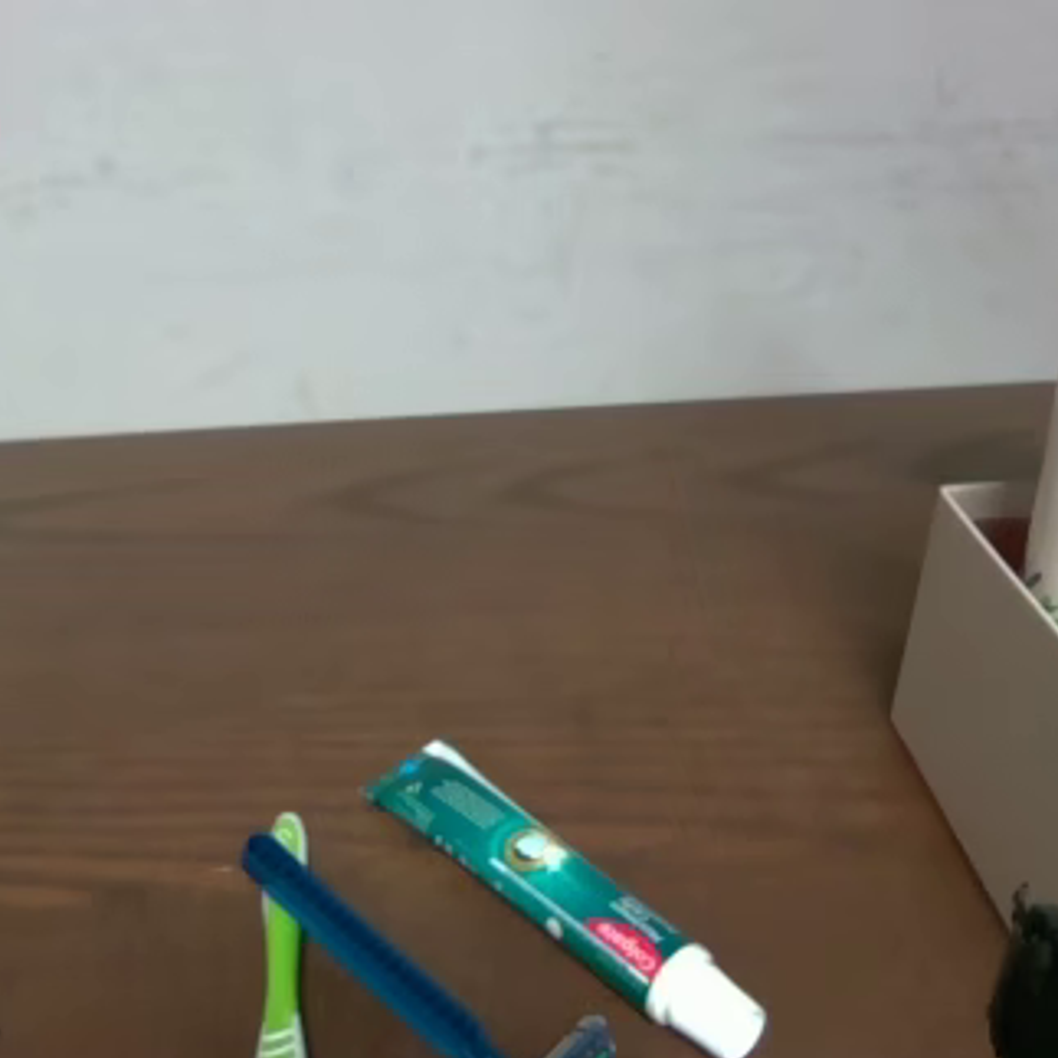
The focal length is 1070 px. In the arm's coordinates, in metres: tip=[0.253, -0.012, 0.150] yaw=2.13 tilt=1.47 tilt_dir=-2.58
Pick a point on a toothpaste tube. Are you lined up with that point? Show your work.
Toothpaste tube: pixel (440, 797)
Where the gripper would land if it went straight down: below the image
Gap right in the image ≈ -0.010 m
Gap up in the image ≈ 0.183 m
Image right, in the arm's axes = (cos(yaw), sin(yaw)) = (cos(2.13), sin(2.13)) = (-0.531, 0.848)
Image up, in the arm's axes = (-sin(yaw), cos(yaw)) = (-0.848, -0.531)
Move = gap right · image right + gap up · image up = -0.010 · (-0.531, 0.848) + 0.183 · (-0.848, -0.531) = (-0.150, -0.106) m
Target = tip + move = (0.253, -0.012) + (-0.150, -0.106) = (0.103, -0.118) m
Length of the move = √((-0.150)² + (-0.106)²) = 0.184 m
Lined up (within 0.02 m)? 0.184 ≥ 0.02, so no
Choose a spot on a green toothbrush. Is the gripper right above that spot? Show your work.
Green toothbrush: pixel (280, 1053)
Where the gripper would land if it went straight down: below the image
Gap right in the image ≈ -0.046 m
Gap up in the image ≈ 0.094 m
Image right, in the arm's axes = (cos(yaw), sin(yaw)) = (cos(2.13), sin(2.13)) = (-0.531, 0.848)
Image up, in the arm's axes = (-sin(yaw), cos(yaw)) = (-0.848, -0.531)
Move = gap right · image right + gap up · image up = -0.046 · (-0.531, 0.848) + 0.094 · (-0.848, -0.531) = (-0.055, -0.089) m
Target = tip + move = (0.253, -0.012) + (-0.055, -0.089) = (0.198, -0.101) m
Length of the move = √((-0.055)² + (-0.089)²) = 0.105 m
Lined up (within 0.02 m)? 0.105 ≥ 0.02, so no
